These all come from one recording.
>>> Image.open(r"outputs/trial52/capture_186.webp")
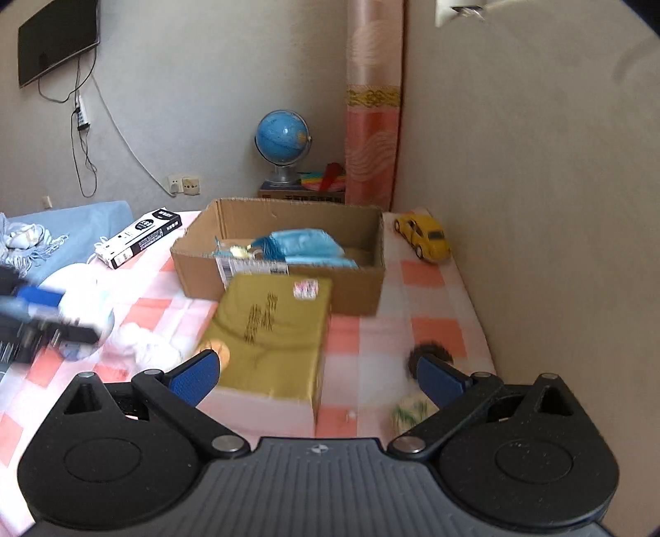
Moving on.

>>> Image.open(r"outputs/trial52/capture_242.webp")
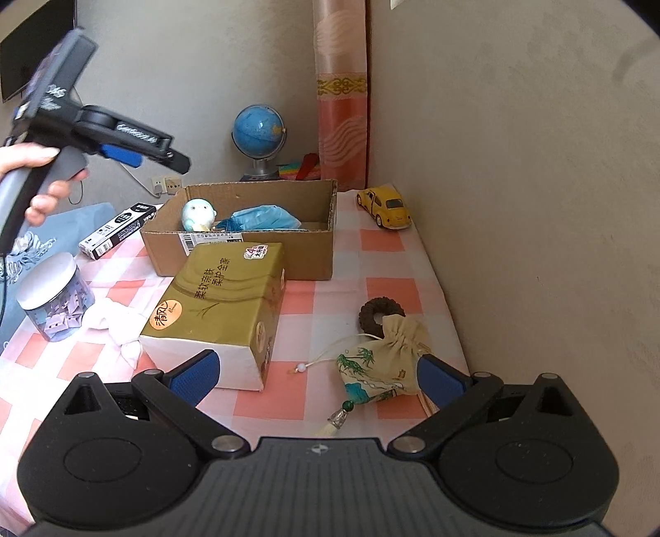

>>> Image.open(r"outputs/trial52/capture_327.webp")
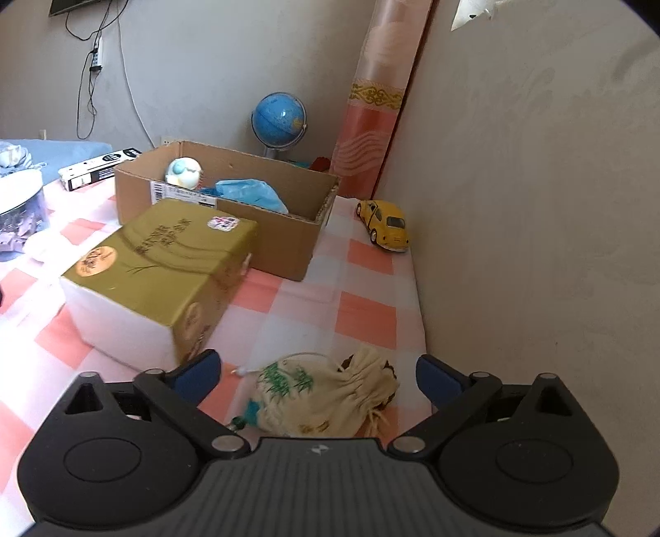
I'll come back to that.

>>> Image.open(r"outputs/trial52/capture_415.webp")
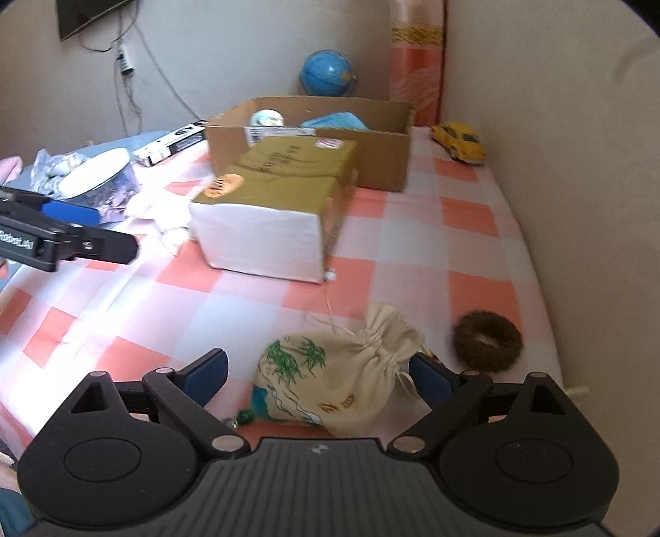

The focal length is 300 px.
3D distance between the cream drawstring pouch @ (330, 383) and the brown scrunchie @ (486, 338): 10 cm
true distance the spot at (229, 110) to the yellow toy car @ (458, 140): 30 cm
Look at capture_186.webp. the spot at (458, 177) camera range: 40 cm
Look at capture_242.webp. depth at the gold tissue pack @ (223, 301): 23 cm
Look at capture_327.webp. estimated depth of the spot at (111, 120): 116 cm
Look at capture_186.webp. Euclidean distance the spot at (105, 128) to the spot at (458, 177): 160 cm
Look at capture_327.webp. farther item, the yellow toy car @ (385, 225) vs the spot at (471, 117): The yellow toy car @ (385, 225)
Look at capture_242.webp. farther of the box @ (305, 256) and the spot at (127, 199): The spot at (127, 199)
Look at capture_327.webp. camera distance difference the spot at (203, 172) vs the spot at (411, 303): 7 cm
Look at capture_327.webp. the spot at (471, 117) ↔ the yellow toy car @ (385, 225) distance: 17 cm
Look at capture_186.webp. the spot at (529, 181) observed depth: 22 cm
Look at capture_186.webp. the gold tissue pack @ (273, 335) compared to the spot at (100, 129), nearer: The gold tissue pack @ (273, 335)
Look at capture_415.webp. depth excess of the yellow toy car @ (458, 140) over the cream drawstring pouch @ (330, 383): 23 cm
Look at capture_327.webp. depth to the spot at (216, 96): 111 cm
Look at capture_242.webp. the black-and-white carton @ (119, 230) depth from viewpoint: 44 cm
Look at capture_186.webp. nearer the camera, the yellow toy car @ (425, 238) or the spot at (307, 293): The spot at (307, 293)
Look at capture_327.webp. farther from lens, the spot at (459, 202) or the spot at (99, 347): The spot at (459, 202)
